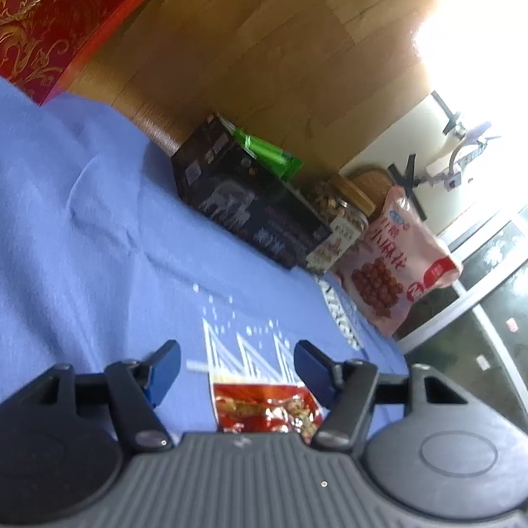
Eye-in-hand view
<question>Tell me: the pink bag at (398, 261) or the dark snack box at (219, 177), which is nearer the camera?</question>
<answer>The dark snack box.</answer>
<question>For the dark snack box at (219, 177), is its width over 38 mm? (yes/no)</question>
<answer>Yes.</answer>
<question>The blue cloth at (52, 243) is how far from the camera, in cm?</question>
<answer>13.3 cm.</answer>
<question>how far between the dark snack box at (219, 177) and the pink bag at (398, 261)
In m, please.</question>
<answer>0.396 m.</answer>
